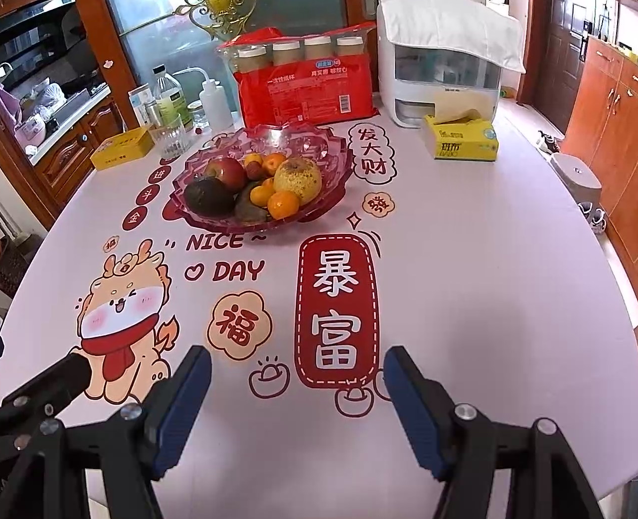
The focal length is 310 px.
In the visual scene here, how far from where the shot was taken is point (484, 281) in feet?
1.15

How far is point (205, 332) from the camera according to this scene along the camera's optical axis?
34.0 centimetres

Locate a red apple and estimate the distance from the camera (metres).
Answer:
(227,173), 0.419 metres

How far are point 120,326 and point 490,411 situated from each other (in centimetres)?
47.2

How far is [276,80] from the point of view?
51.9cm

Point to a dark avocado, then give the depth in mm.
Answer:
[209, 196], 377 mm

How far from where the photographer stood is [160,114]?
65.5 cm

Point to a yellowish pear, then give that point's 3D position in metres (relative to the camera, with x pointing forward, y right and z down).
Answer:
(299, 181), at (0.390, -0.025, -0.102)

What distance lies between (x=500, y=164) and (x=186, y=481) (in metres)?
0.69

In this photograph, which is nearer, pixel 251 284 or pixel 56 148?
pixel 251 284

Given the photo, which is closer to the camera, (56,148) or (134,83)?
(134,83)

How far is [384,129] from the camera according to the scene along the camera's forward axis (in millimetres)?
590

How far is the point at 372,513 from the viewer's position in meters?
0.21

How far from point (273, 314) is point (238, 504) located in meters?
0.22

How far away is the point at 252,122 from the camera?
581mm

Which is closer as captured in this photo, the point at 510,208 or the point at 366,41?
the point at 510,208

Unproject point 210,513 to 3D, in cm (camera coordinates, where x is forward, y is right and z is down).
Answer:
(20.9, -10.2, 25.2)

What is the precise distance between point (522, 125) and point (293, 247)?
258.4 cm

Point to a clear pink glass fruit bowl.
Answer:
(326, 161)

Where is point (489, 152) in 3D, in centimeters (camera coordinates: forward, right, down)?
(48.5, 32.3, -20.2)

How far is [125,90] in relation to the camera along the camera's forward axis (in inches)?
25.20
